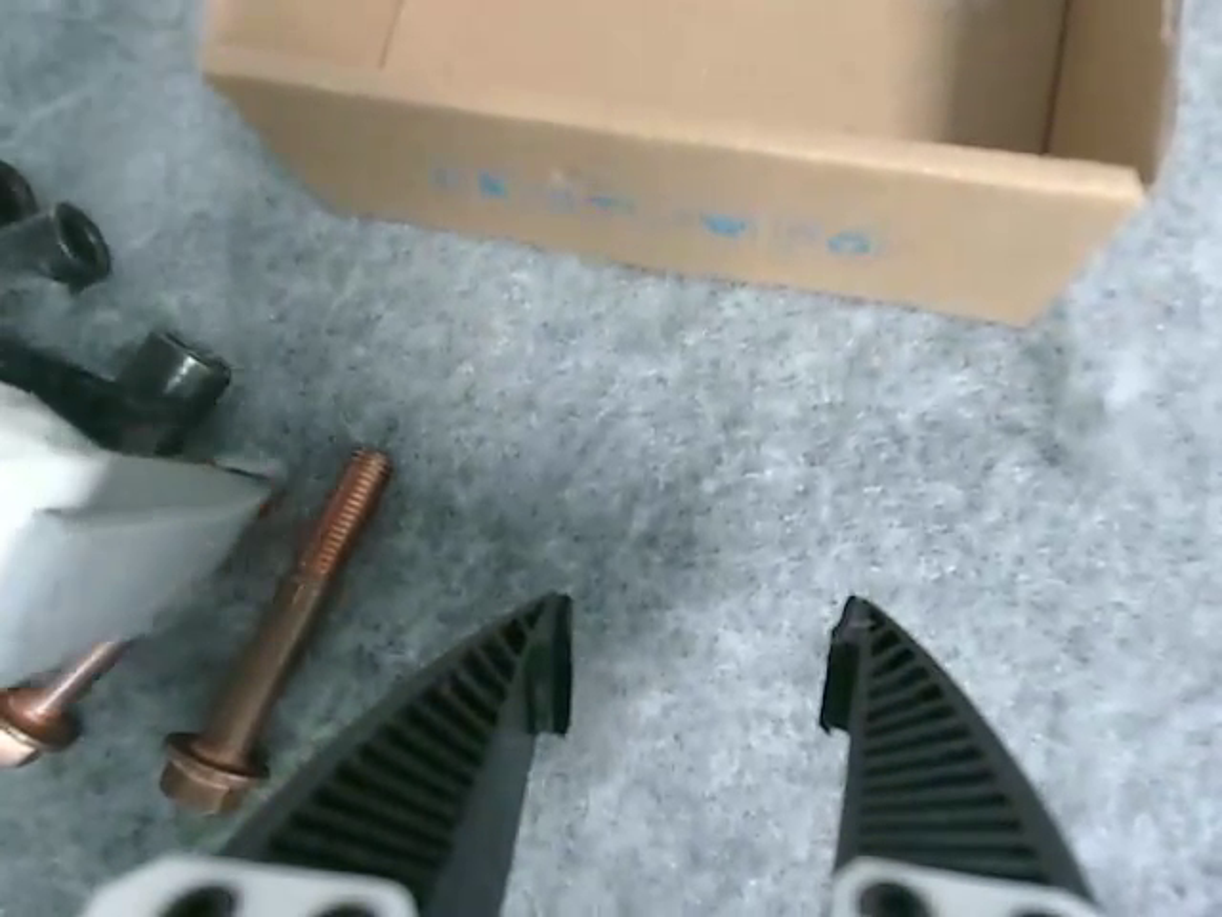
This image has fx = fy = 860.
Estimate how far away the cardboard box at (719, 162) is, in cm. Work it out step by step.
True size ~ 15.4 cm
Opposite edges: (281, 162), (1159, 162)
Size in pixels = 1159 - 281 = 878 px
Distance = focal length * true size / size in pixels = 860 * 15.4 / 878 = 15.1 cm
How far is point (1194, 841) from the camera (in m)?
0.151
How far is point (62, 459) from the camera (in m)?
0.093
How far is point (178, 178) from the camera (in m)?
0.198
